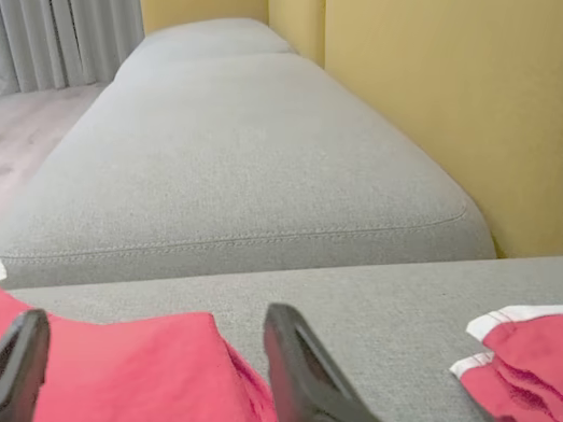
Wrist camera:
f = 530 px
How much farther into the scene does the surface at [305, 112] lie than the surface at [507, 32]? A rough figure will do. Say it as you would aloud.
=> twenty-four centimetres
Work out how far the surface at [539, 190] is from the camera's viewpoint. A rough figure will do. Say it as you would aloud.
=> fifty-seven centimetres
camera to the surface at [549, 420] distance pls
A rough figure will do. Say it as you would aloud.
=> twenty-two centimetres
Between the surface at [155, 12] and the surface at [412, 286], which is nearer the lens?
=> the surface at [412, 286]
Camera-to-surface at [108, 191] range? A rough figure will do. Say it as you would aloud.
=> sixty centimetres
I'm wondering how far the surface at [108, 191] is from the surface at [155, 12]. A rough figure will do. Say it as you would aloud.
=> two hundred twenty-seven centimetres
